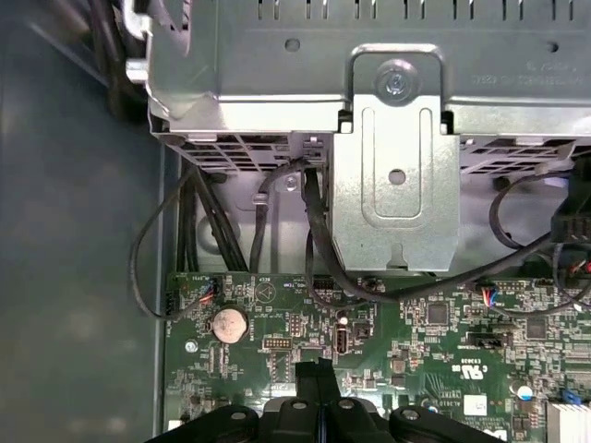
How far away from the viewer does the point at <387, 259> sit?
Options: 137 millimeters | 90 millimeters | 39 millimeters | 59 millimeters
137 millimeters
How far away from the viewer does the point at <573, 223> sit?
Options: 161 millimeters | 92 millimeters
161 millimeters
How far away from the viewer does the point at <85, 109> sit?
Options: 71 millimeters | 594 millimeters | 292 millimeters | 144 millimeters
144 millimeters
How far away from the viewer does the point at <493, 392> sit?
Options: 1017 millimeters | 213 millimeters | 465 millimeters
213 millimeters
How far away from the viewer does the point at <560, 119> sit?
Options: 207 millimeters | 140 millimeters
140 millimeters
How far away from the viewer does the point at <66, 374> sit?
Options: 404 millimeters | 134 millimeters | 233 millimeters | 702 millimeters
134 millimeters
